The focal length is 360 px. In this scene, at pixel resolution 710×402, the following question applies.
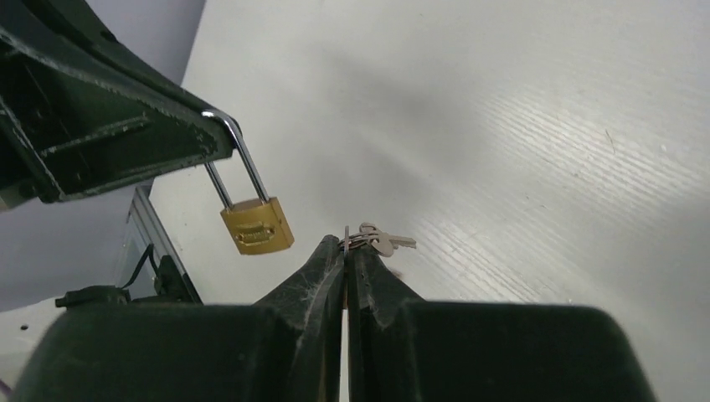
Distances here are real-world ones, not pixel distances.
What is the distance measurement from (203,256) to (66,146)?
1.265ft

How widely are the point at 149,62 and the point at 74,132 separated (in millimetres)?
503

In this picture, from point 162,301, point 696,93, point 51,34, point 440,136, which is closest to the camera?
point 51,34

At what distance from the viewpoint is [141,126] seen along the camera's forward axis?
0.159m

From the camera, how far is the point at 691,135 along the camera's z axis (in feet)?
0.604

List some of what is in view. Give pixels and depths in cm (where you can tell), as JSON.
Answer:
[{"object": "key ring", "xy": [358, 239]}, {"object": "silver key", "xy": [388, 241]}, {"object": "small brass padlock", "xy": [256, 224], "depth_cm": 17.9}]

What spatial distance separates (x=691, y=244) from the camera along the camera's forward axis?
0.182m

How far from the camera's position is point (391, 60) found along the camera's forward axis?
31.3cm

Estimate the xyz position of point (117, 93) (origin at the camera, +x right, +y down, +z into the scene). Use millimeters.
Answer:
(-101, -45, 153)

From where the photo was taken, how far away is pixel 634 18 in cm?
20.1

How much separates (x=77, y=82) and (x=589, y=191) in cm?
26.8

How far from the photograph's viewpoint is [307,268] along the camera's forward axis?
0.104 meters

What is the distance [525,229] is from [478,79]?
11.1 cm

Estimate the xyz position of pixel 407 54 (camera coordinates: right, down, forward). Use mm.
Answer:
(46, -122, 302)

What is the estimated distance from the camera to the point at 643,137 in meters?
0.197

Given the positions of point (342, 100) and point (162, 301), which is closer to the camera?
point (342, 100)

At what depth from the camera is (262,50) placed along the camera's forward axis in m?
0.443

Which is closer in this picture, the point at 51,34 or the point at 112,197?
the point at 51,34
